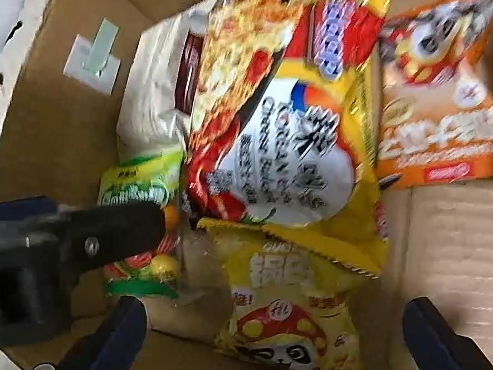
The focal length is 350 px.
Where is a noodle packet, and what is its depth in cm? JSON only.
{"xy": [280, 127], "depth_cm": 15.4}
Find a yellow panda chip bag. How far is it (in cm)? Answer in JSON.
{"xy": [289, 320], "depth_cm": 14.4}
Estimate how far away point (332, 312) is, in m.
0.140
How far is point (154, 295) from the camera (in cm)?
18.7
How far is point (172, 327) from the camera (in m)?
0.193
